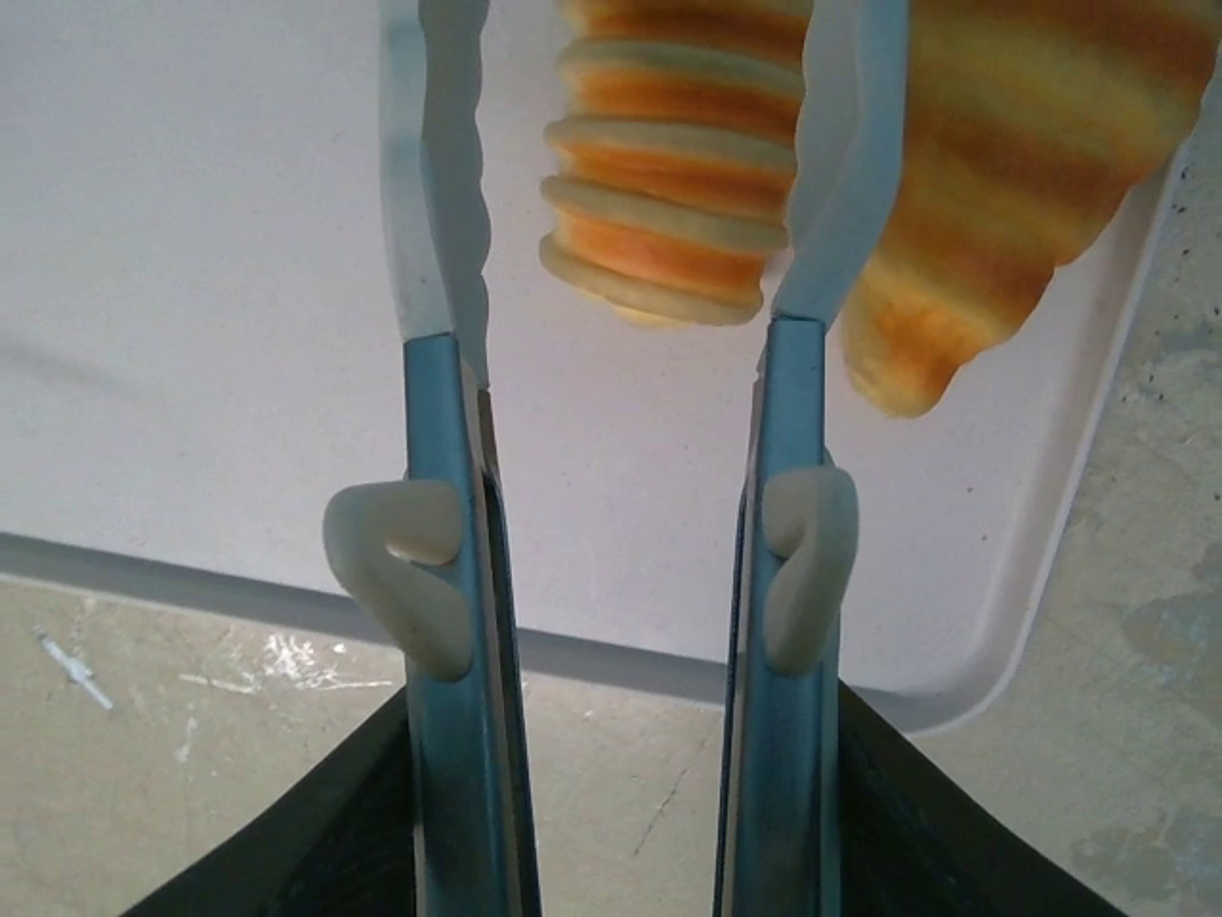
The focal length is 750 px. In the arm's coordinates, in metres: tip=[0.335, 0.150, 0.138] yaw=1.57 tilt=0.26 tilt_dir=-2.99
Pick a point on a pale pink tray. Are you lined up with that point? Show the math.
Pale pink tray: at (193, 287)
Where the gripper would land: (642, 464)
Gap right in the picture ≈ -0.131 m
Gap up in the picture ≈ 0.053 m
Picture right, in the arm's axes = (cos(yaw), sin(yaw)) = (cos(1.57), sin(1.57)) = (0.001, 1.000)
Picture up, in the arm's axes = (-sin(yaw), cos(yaw)) = (-1.000, 0.001)
Move = gap right × picture right + gap up × picture up = -0.131 × (0.001, 1.000) + 0.053 × (-1.000, 0.001) = (-0.053, -0.131) m
Goal = tip + move = (0.335, 0.150) + (-0.053, -0.131) = (0.282, 0.019) m
Length of the move = √((-0.053)² + (-0.131)²) = 0.141 m
Lined up (within 0.02 m)? 0.141 ≥ 0.02, so no
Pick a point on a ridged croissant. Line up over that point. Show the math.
Ridged croissant: at (659, 193)
Where the gripper would land: (642, 464)
Gap right in the picture ≈ 0.005 m
Gap up in the picture ≈ 0.072 m
Picture right, in the arm's axes = (cos(yaw), sin(yaw)) = (cos(1.57), sin(1.57)) = (0.001, 1.000)
Picture up, in the arm's axes = (-sin(yaw), cos(yaw)) = (-1.000, 0.001)
Move = gap right × picture right + gap up × picture up = 0.005 × (0.001, 1.000) + 0.072 × (-1.000, 0.001) = (-0.072, 0.005) m
Goal = tip + move = (0.335, 0.150) + (-0.072, 0.005) = (0.263, 0.155) m
Length of the move = √((-0.072)² + 0.005²) = 0.072 m
Lined up to begin with (within 0.02 m)? 0.072 ≥ 0.02, so no
